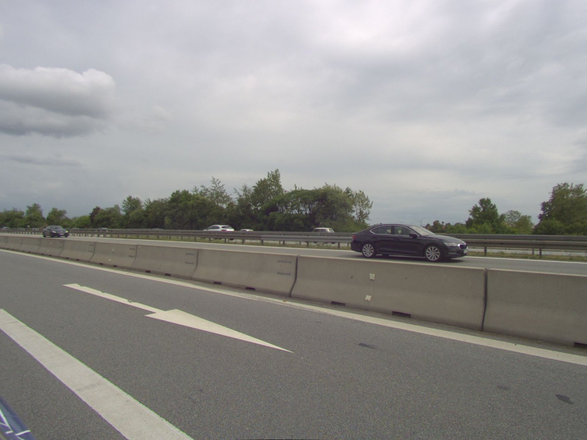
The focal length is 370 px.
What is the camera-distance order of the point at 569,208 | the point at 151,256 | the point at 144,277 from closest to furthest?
the point at 144,277 → the point at 151,256 → the point at 569,208

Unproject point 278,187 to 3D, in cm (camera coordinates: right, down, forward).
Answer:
(-270, -579, 6608)

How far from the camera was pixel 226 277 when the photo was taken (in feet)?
28.7

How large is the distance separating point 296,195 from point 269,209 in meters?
7.34

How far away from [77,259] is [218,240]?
1829cm

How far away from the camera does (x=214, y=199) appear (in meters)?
78.8

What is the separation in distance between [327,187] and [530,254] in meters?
44.4

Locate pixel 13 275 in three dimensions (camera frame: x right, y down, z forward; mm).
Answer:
(-8364, 1621, 10676)

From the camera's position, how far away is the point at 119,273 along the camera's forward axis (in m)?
11.2

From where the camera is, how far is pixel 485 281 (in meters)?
5.17

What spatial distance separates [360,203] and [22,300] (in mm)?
55953

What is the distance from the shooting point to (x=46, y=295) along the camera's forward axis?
24.9 feet

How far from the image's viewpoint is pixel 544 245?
48.6ft

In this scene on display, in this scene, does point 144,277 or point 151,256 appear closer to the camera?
point 144,277

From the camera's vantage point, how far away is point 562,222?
57.4m

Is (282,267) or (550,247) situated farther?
(550,247)

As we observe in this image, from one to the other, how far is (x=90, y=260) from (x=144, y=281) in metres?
6.10

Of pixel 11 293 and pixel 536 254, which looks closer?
pixel 11 293

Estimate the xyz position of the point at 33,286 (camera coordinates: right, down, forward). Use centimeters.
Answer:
(-636, 158, 876)

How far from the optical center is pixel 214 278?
29.6 feet

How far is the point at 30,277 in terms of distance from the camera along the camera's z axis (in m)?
10.4

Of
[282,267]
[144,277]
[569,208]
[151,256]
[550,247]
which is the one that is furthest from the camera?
[569,208]

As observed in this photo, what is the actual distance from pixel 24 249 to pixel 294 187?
53003mm
